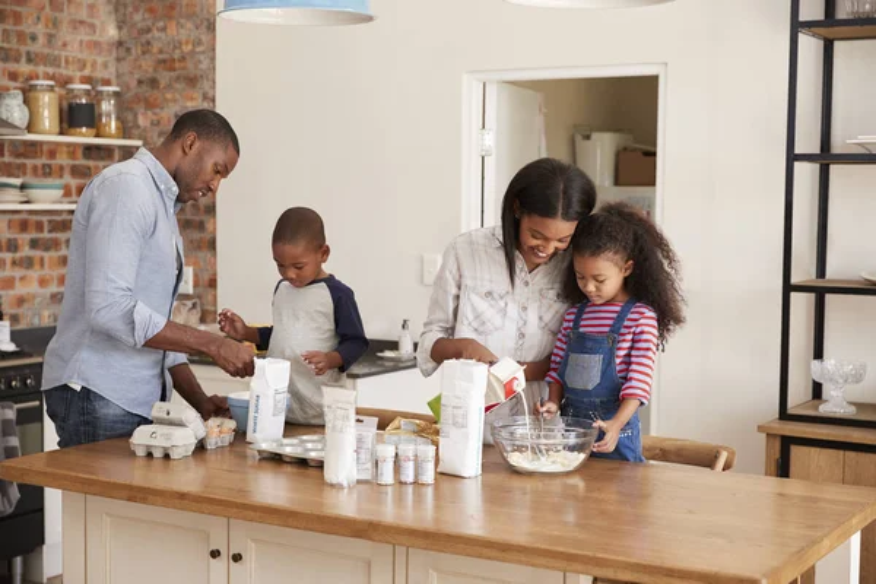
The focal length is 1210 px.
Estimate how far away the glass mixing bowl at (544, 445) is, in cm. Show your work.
Opposite edges: (493, 440), (595, 440)
True size ≈ 22.8 cm
Size in the image = 595 - 493 = 102 px
Depth = focal length · true size / size in the image = 1210 · 22.8 / 102 = 270.5 cm
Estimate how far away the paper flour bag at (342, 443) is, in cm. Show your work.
Opposite edges: (339, 387), (340, 486)
True size ≈ 21.1 cm
Size in the image = √((340 - 339)² + (486 - 387)²) = 99 px
Depth = focal length · true size / size in the image = 1210 · 21.1 / 99 = 257.9 cm
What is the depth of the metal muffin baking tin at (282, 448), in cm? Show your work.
Opposite edges: (250, 448), (324, 448)
True size ≈ 17.1 cm
Size in the image = 324 - 250 = 74 px
Depth = focal length · true size / size in the image = 1210 · 17.1 / 74 = 279.6 cm
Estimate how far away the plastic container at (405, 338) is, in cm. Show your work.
Opposite edges: (403, 319), (406, 357)
True size ≈ 15.6 cm
Size in the image = √((406 - 403)² + (357 - 319)²) = 38 px
Depth = focal length · true size / size in the image = 1210 · 15.6 / 38 = 496.7 cm
